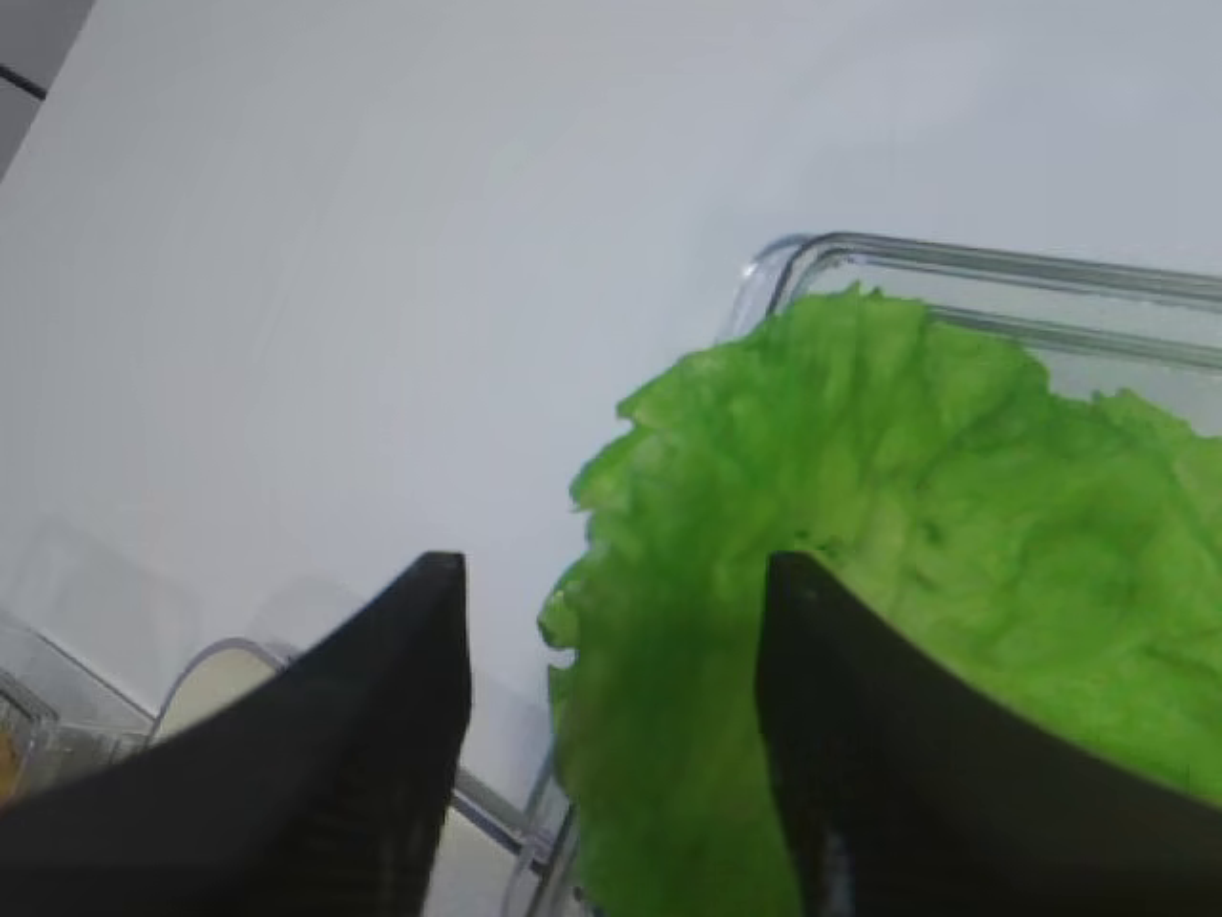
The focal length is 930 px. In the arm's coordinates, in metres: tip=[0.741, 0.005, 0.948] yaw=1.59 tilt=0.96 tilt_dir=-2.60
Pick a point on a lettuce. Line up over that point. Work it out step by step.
Lettuce: pixel (1033, 530)
Spot straight below the gripper: (643, 630)
Offset right in the picture ≈ 0.041 m
Offset up in the picture ≈ 0.021 m
Picture right, in the arm's axes = (cos(yaw), sin(yaw)) = (cos(1.59), sin(1.59)) = (-0.019, 1.000)
Picture up, in the arm's axes = (-sin(yaw), cos(yaw)) = (-1.000, -0.019)
Move = offset right × picture right + offset up × picture up = 0.041 × (-0.019, 1.000) + 0.021 × (-1.000, -0.019) = (-0.022, 0.041) m
New position = tip + move = (0.741, 0.005) + (-0.022, 0.041) = (0.719, 0.046) m
Distance to move = √((-0.022)² + 0.041²) = 0.047 m
Lined up to begin with (within 0.02 m)? 0.047 ≥ 0.02, so no
